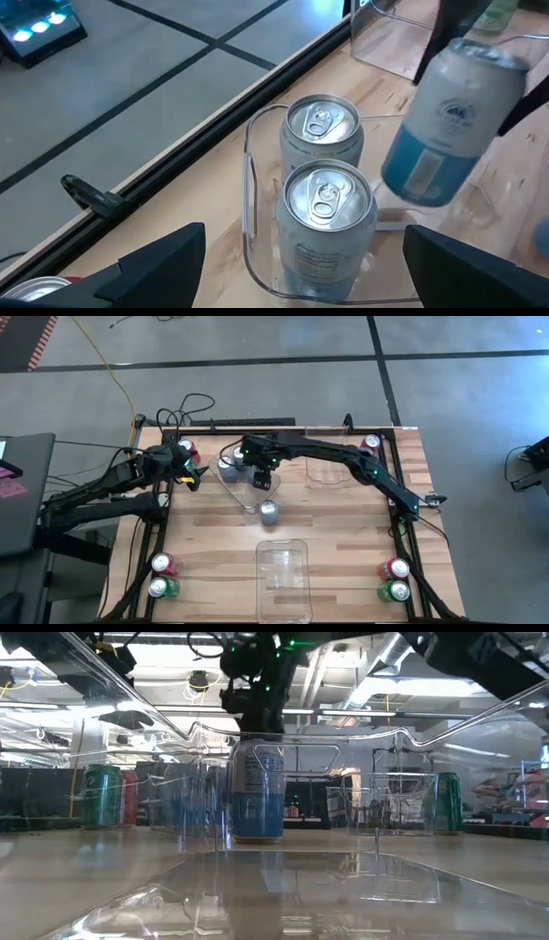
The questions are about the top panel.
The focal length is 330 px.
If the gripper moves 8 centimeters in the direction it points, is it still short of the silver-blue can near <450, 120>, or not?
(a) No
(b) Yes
b
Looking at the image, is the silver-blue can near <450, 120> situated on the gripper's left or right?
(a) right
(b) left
a
